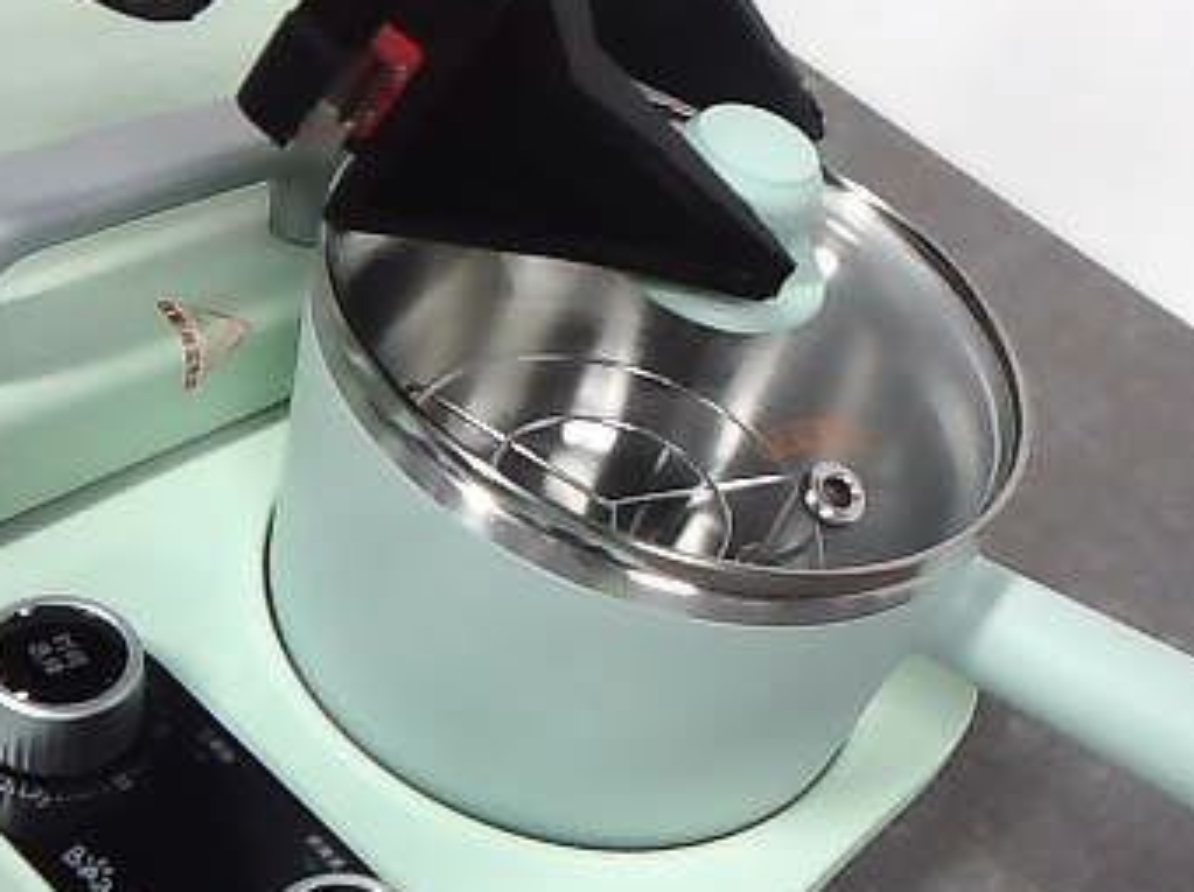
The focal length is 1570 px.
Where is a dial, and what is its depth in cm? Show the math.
Position in the image: (54, 680)
Edge pixels: (56, 596), (56, 774)
Size in the image = 774 − 596 = 178 px
True size ≈ 3.8 cm
Depth = focal length × true size ÷ size in the image = 1570 × 3.8 ÷ 178 = 33.5 cm
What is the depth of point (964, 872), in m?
0.455
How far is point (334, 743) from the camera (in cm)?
34.9
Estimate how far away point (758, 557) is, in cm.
32.6
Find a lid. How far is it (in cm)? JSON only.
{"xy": [737, 470], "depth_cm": 34.8}
